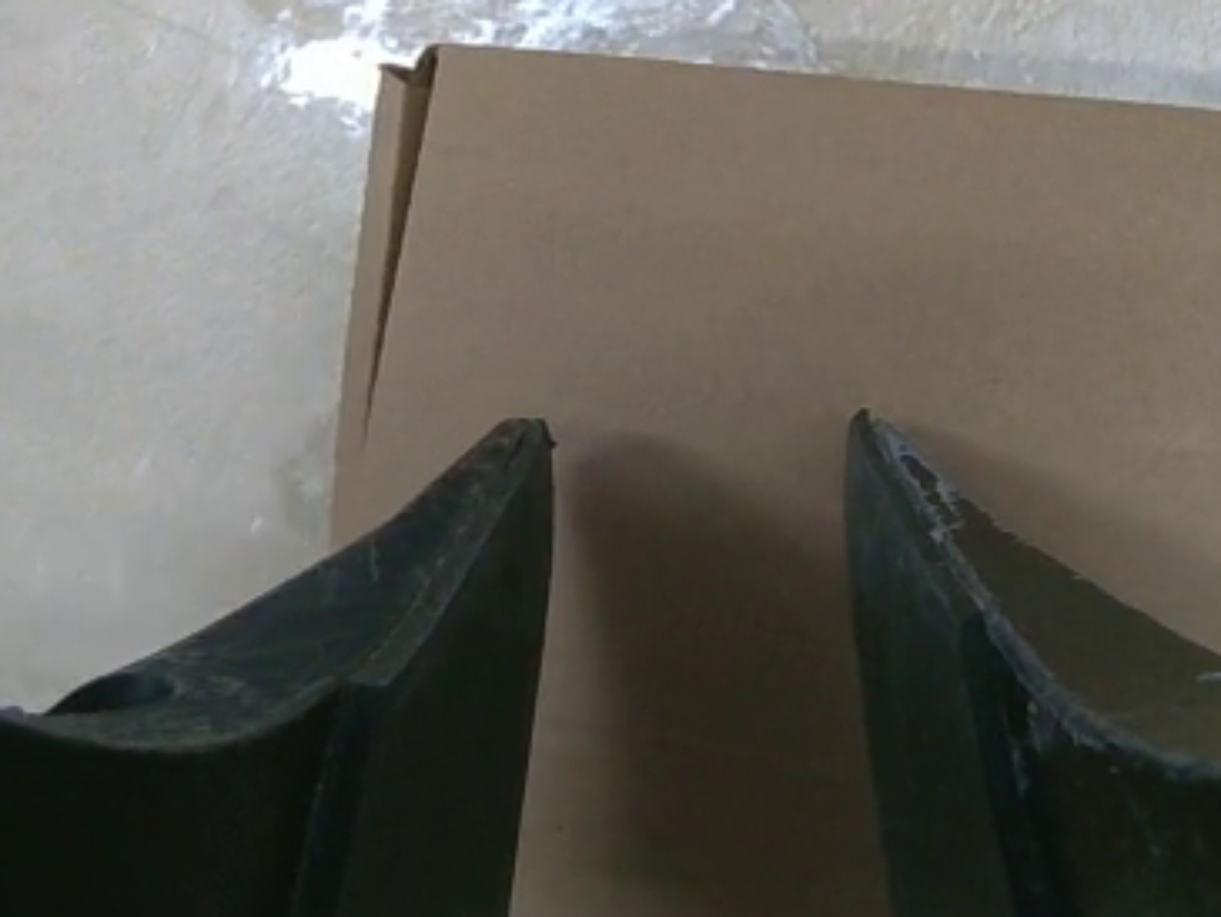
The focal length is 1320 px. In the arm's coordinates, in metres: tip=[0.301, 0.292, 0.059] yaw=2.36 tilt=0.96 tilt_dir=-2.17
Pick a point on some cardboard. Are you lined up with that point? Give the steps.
Cardboard: at (1182, 336)
Where the gripper would land if lowered vertically: (712, 445)
Gap right in the image ≈ 0.053 m
Gap up in the image ≈ 0.013 m
Image right, in the arm's axes = (cos(yaw), sin(yaw)) = (cos(2.36), sin(2.36)) = (-0.710, 0.704)
Image up, in the arm's axes = (-sin(yaw), cos(yaw)) = (-0.704, -0.710)
Move = gap right × image right + gap up × image up = 0.053 × (-0.710, 0.704) + 0.013 × (-0.704, -0.710) = (-0.047, 0.028) m
New position = tip + move = (0.301, 0.292) + (-0.047, 0.028) = (0.254, 0.320) m
Distance to move = √((-0.047)² + 0.028²) = 0.055 m
Lined up (within 0.02 m)? 0.055 ≥ 0.02, so no
